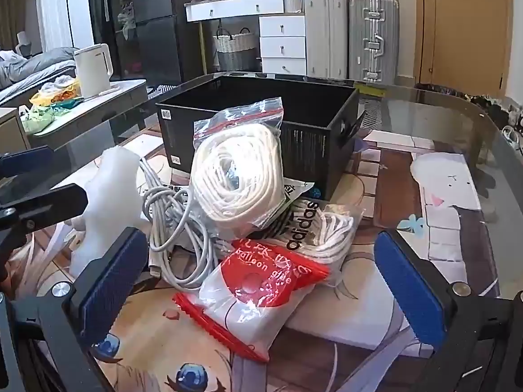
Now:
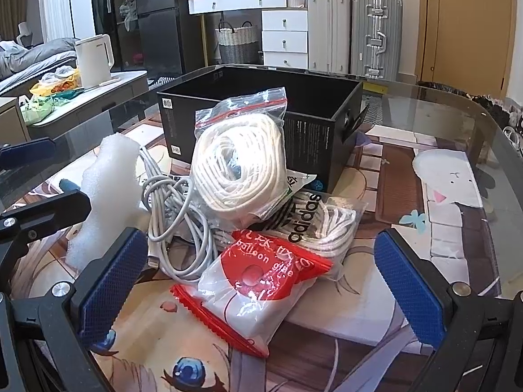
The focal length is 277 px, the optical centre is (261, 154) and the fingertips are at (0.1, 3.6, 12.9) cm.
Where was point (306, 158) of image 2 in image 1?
[303, 166]
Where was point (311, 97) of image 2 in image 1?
[307, 106]
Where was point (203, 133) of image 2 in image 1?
[201, 144]
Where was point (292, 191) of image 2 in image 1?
[290, 200]
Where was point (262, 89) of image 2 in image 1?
[259, 99]
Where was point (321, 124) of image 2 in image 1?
[317, 132]
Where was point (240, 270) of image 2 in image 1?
[239, 278]
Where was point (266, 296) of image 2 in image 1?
[265, 303]
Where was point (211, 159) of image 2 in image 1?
[210, 170]
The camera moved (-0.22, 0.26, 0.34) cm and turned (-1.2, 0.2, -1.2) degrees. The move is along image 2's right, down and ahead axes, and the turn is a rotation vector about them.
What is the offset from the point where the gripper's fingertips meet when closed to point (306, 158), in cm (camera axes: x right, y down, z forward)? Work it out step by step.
Match in image 1: (303, 166)
Lens distortion: small
With the camera's turn undone = (303, 166) rotated by (1.2, -0.2, 1.2) degrees = (302, 161)
Disparity in x = 302 - 306 = -4 px, too small to triangulate
Estimated depth ≈ 20.3 cm
Right of the camera = (x - centre x) · depth / focal length = (306 - 261) · 20.3 / 277 = 3.3 cm
Down from the camera = (y - centre y) · depth / focal length = (158 - 154) · 20.3 / 277 = 0.3 cm
Offset = (right, down, depth) - fingertips = (3.3, 0.3, 20.3) - (0.1, 3.6, 12.9) = (3.2, -3.3, 7.4) cm
Between the fingers? no
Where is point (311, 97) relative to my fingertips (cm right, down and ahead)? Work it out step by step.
Match in image 1: (307, 106)
Lens distortion: small
With the camera's turn undone = (307, 106) rotated by (1.2, -0.2, 1.2) degrees = (307, 101)
Disparity in x = 307 - 311 = -4 px, too small to triangulate
Estimated depth ≈ 29.8 cm
Right of the camera ≈ 5.5 cm
Down from the camera ≈ -6.3 cm
Offset = (right, down, depth) - fingertips = (5.5, -6.3, 29.8) - (0.1, 3.6, 12.9) = (5.4, -9.9, 16.9) cm
Between the fingers? no
